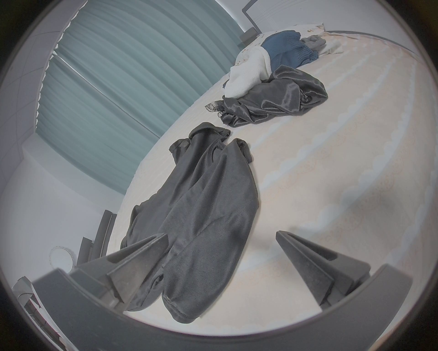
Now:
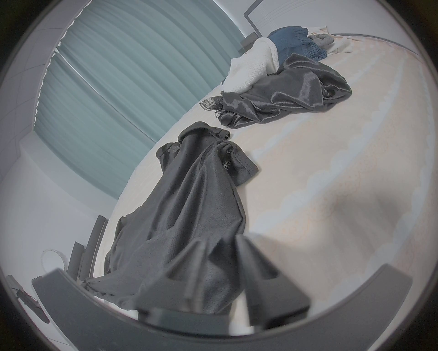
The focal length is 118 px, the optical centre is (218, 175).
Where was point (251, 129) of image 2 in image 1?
[246, 128]
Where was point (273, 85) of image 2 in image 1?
[263, 94]
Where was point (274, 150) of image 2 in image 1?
[261, 144]
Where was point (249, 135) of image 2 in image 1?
[245, 133]
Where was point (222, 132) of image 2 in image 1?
[225, 131]
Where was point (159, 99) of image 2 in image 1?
[161, 95]
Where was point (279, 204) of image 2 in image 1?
[261, 180]
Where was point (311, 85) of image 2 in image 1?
[292, 94]
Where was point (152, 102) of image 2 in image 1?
[154, 98]
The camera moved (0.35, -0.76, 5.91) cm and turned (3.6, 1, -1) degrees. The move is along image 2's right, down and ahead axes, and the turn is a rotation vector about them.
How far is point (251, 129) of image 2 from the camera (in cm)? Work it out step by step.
Same point in image 1: (246, 128)
Lens distortion: small
With the camera's turn undone = (246, 128) rotated by (-3.6, -1, 1) degrees = (244, 137)
Shift in y = 137 − 129 = 8 px, too small to triangulate
Estimated depth ≈ 17.7 cm
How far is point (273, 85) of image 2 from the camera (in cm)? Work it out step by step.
Same point in image 1: (263, 94)
Lens distortion: too large to triangulate
Estimated depth ≈ 13.5 cm
